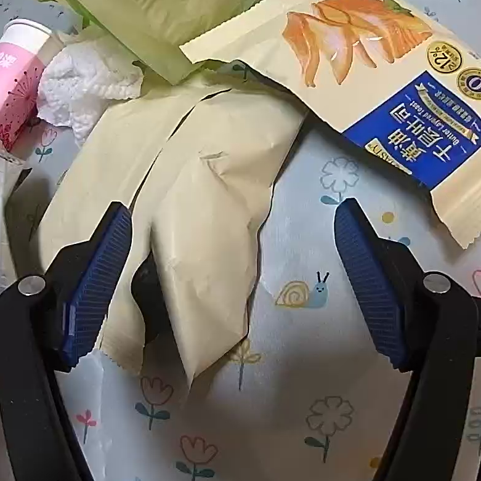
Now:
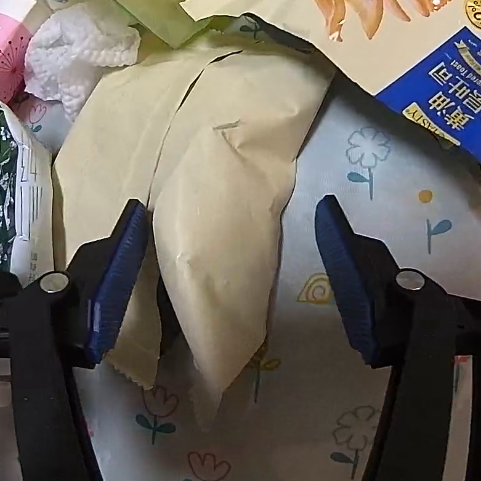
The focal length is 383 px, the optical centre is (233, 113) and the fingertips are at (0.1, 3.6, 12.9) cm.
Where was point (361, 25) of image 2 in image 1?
[332, 72]
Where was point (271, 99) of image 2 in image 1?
[252, 133]
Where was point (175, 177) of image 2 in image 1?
[167, 198]
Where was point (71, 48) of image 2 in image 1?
[81, 81]
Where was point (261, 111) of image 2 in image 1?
[242, 143]
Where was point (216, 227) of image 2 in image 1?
[199, 241]
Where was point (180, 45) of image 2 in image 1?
[178, 82]
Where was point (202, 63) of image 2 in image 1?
[195, 99]
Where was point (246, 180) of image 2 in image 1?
[228, 202]
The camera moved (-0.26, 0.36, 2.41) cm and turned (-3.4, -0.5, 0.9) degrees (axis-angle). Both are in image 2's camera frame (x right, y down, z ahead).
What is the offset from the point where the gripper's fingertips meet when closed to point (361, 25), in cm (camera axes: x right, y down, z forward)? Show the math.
In image 1: (332, 72)
Lens distortion: too large to triangulate
Depth ≈ 11.3 cm
Right of the camera ≈ 4.0 cm
Down from the camera ≈ -2.7 cm
From the fingertips = (right, down, depth) - fingertips = (4.0, -2.7, 11.3) - (0.1, 3.6, 12.9) = (3.9, -6.3, -1.6) cm
Is that point where the fingertips would close? no
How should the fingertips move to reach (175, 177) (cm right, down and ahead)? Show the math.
In image 1: (167, 198)
Lens distortion: small
With the camera's turn undone = (167, 198) rotated by (3.4, 0.5, -0.9) degrees = (172, 175)
Parallax in x = 172 - 175 = -3 px, too small to triangulate
Depth ≈ 11.2 cm
Right of the camera = (x - centre x) × depth / focal length = (175 - 233) × 11.2 / 383 = -1.7 cm
Down from the camera = (y - centre y) × depth / focal length = (177 - 113) × 11.2 / 383 = 1.9 cm
From the fingertips = (right, down, depth) - fingertips = (-1.7, 1.9, 11.2) - (0.1, 3.6, 12.9) = (-1.8, -1.7, -1.7) cm
Is that point where the fingertips would close? no
